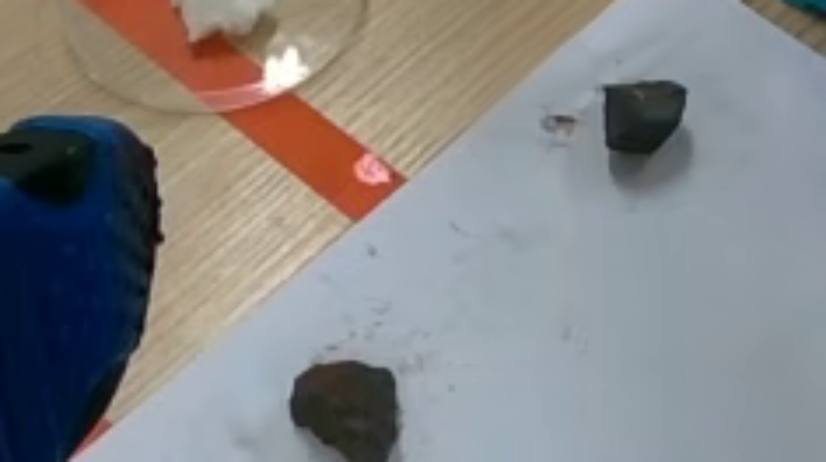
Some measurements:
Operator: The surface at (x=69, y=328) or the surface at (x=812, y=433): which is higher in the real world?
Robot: the surface at (x=69, y=328)
